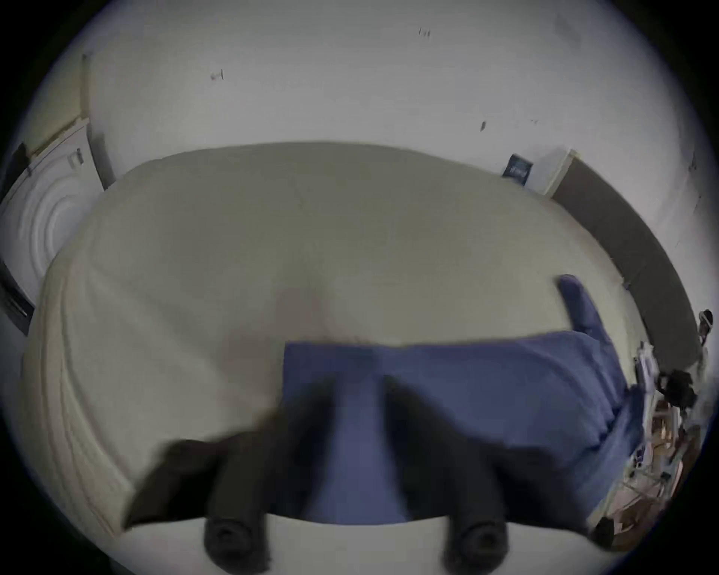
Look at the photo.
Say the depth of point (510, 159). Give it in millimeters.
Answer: Looks like 697 millimeters.
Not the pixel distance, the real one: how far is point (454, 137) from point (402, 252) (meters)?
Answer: ~0.720 meters
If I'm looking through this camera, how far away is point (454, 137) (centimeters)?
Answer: About 62.9 centimeters from the camera.
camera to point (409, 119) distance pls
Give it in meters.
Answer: The depth is 0.572 meters.
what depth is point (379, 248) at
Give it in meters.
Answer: Around 0.259 meters.
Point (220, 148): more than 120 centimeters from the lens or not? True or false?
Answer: False.
